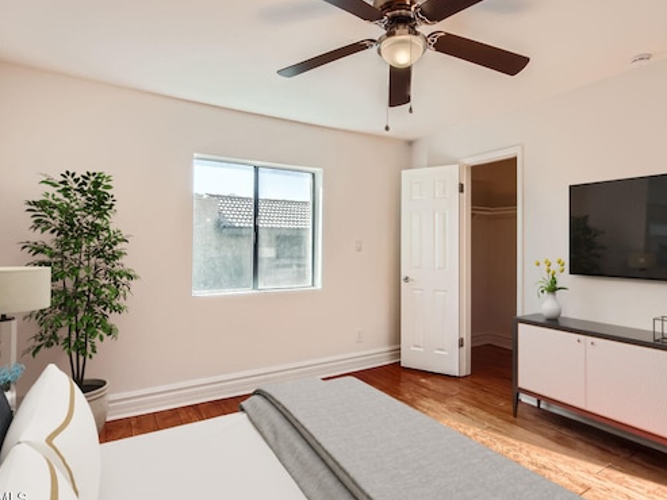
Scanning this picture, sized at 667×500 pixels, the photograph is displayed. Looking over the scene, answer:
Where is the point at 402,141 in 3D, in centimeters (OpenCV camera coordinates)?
(79, -123, 454)

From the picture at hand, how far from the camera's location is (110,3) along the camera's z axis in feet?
6.74

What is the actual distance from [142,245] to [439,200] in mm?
2667

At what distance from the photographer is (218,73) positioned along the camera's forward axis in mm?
2827

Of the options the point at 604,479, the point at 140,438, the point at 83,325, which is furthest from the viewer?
the point at 83,325

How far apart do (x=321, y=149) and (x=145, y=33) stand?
1.96 metres

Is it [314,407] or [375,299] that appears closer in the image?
[314,407]

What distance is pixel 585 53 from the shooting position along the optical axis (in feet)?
7.75

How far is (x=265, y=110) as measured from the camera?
3558 mm

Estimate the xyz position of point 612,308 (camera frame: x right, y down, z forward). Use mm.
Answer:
(1955, 412, 2731)

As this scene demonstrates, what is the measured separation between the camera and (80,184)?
2.74 metres

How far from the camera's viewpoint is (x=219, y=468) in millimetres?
1405

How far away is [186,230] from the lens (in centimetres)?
344

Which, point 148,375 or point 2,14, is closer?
point 2,14

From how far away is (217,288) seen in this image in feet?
12.1

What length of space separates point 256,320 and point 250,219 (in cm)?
92

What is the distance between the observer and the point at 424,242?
163 inches

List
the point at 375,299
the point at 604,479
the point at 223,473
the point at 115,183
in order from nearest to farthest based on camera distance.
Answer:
the point at 223,473 → the point at 604,479 → the point at 115,183 → the point at 375,299

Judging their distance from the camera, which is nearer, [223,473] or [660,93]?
[223,473]

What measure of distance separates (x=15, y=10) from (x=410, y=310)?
367 centimetres

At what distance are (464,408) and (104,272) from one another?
2766mm

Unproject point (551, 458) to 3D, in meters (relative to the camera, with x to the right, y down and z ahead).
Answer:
(1.30, 1.24, 2.37)

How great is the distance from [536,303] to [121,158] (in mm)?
3444
